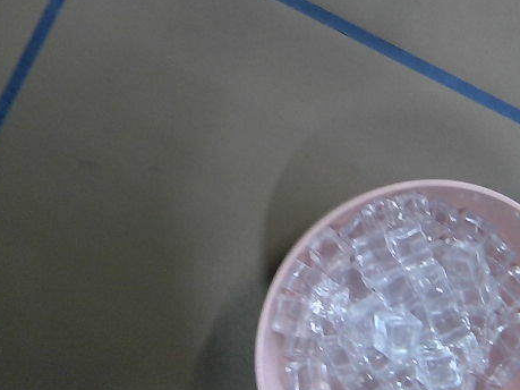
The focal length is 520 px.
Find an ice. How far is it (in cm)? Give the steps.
Position in the image: (306, 386)
Edge pixels: (287, 385), (326, 377)
Span in pixels = √((326 − 287)² + (385 − 377)²) = 40 px
Actual span ≈ 2.6 cm
Depth = focal length × actual span / span in pixels = 520 × 2.6 / 40 = 33.8 cm
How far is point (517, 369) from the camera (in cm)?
35.6
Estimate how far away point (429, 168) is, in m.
0.40
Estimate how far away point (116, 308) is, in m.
0.38
